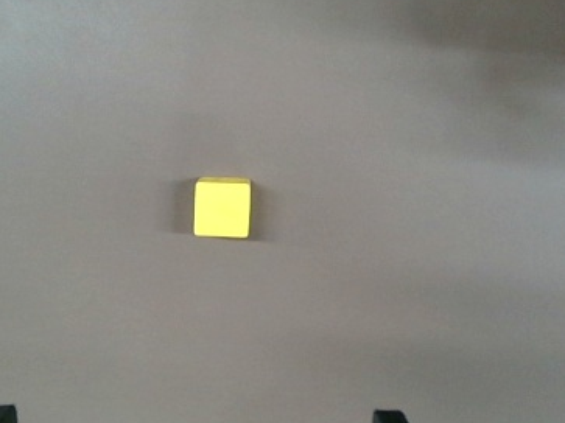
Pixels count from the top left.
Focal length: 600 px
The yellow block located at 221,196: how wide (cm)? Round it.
5 centimeters.
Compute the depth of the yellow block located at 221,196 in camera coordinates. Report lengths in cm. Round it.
54 centimeters.
